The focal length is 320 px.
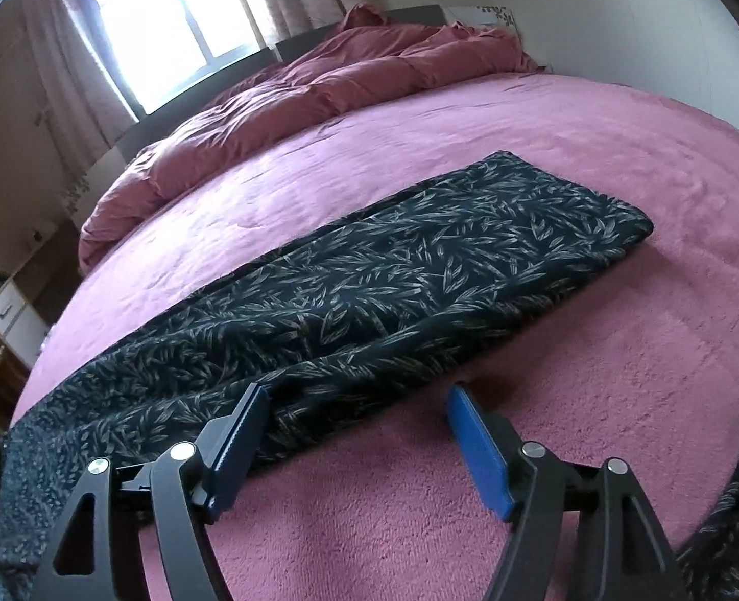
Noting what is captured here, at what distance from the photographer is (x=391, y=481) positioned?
0.324 feet

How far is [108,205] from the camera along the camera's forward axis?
0.767 m

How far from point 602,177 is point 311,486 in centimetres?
29.6

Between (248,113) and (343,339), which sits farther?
(248,113)

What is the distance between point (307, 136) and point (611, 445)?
770mm

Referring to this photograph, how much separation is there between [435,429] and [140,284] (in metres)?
0.438

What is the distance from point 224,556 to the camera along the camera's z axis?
0.088 meters

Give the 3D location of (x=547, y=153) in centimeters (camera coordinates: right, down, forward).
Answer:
(17.5, -14.5, 25.3)

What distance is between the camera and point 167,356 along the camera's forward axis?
152mm

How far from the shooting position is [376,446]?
11.1 centimetres

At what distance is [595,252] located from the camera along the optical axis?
0.426ft

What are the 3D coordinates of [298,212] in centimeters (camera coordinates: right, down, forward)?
(-7.2, -9.0, 31.1)

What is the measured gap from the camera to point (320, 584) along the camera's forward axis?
0.242 feet

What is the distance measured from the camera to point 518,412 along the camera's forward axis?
0.335 feet

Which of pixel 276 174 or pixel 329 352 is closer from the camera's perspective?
pixel 329 352

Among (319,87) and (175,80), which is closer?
(319,87)

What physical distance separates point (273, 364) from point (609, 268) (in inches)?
7.02

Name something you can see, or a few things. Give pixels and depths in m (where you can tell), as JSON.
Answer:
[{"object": "pink bed cover", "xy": [537, 121], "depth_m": 0.334}, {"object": "crumpled dusty-pink duvet", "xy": [307, 96], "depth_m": 0.806}, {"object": "pants", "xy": [358, 285], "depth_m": 0.162}, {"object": "bright window", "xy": [170, 24]}]
